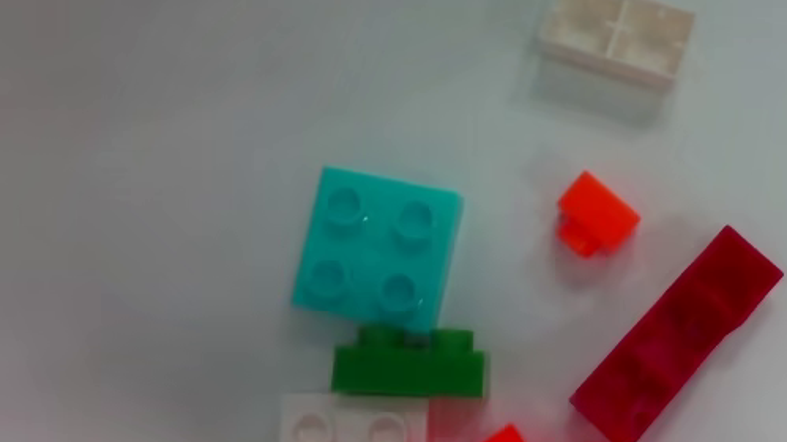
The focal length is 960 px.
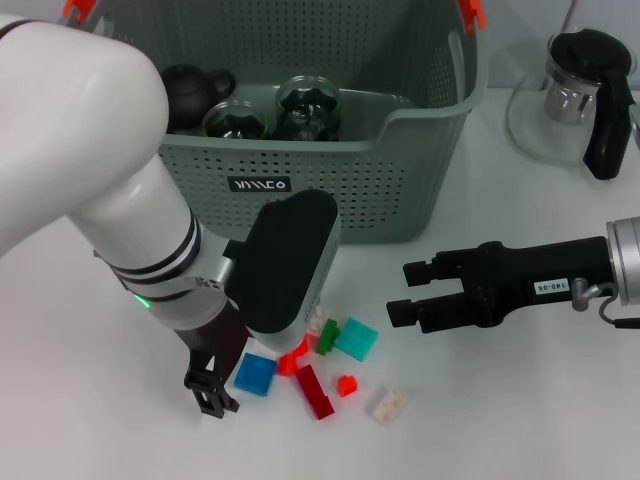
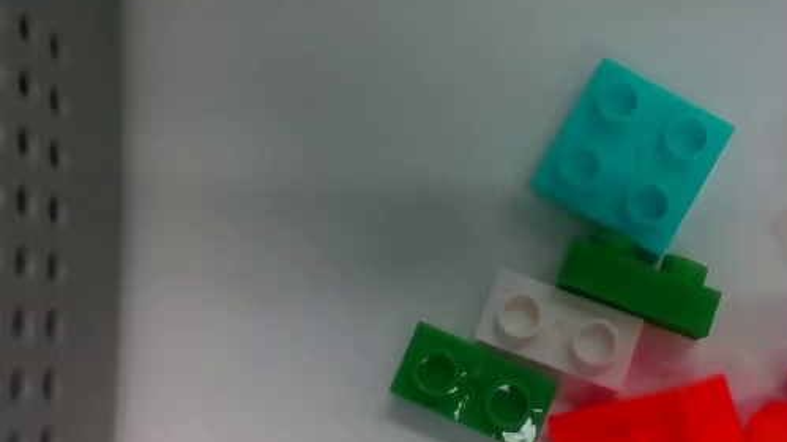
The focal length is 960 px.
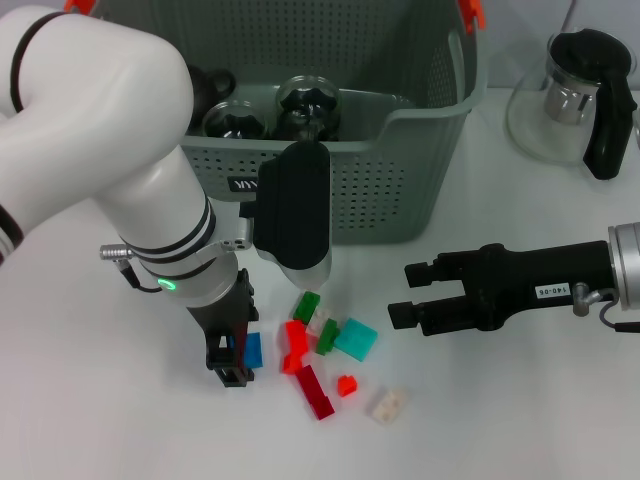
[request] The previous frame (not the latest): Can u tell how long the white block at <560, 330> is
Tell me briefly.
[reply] Looks like 30 millimetres.
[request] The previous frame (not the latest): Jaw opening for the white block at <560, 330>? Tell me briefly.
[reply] Probably around 15 millimetres.
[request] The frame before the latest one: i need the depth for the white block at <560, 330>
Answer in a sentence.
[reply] The camera is 189 millimetres from the white block at <560, 330>.
